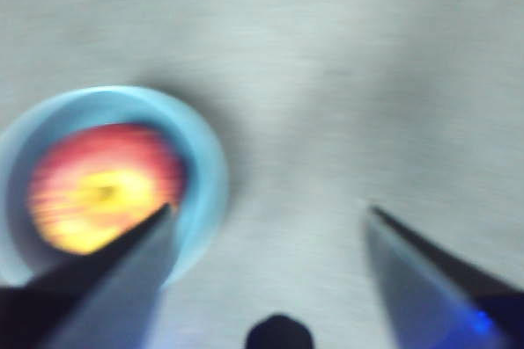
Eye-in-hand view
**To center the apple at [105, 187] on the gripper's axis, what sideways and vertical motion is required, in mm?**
Left by 91 millimeters / down by 32 millimeters.

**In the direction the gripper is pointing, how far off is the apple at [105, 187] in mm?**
77 millimeters.

